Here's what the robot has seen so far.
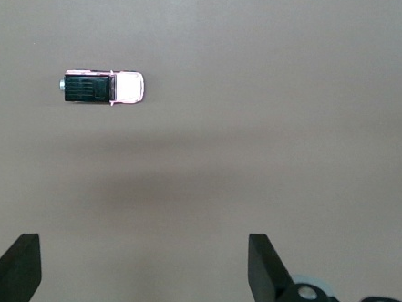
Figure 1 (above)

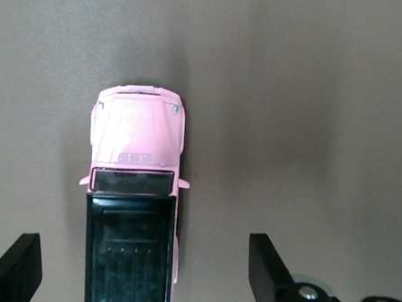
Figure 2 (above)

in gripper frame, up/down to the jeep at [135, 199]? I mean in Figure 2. Up: 19 mm.
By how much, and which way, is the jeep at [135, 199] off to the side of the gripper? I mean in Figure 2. Left: 5 mm.
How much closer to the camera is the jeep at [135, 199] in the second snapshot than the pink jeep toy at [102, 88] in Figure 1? 385 mm.
